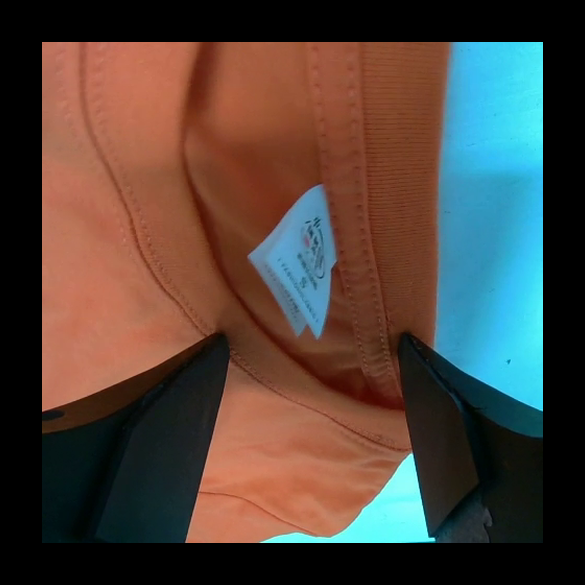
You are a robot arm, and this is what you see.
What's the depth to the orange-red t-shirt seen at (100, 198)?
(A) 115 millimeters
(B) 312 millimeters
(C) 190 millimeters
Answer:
A
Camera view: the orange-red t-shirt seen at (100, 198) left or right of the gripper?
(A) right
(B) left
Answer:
B
